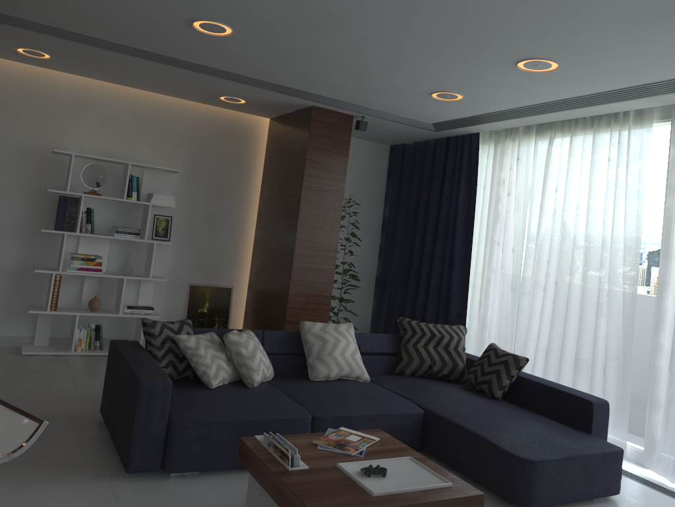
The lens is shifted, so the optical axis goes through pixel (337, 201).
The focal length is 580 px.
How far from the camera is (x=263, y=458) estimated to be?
254 cm

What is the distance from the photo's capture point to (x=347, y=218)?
688 cm

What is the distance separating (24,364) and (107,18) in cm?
294

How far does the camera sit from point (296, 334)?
436 cm

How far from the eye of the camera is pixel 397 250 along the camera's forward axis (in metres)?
6.73

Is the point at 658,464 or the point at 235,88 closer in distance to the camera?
the point at 658,464

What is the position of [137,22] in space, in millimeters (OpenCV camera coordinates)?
(-1289, -1149, 3751)

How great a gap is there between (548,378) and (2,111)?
5.30 metres

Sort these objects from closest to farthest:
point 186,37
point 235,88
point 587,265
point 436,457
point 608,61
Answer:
1. point 608,61
2. point 436,457
3. point 186,37
4. point 587,265
5. point 235,88

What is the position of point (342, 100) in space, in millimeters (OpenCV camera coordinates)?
(44, -895, 5142)

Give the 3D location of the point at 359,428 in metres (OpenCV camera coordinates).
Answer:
(0.13, 1.37, 3.52)

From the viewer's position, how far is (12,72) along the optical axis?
5296 millimetres

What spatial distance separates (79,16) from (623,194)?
161 inches

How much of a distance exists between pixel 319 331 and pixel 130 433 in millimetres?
1632

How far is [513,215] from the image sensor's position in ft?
17.7

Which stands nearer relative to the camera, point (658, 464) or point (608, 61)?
point (608, 61)

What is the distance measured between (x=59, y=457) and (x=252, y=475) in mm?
1225

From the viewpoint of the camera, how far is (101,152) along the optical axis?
5.66 m

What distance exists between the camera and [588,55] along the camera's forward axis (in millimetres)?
3360

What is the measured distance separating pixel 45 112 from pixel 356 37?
3.41m

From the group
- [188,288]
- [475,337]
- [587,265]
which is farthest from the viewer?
[188,288]

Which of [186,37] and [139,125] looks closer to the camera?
[186,37]

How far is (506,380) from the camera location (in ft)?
13.7
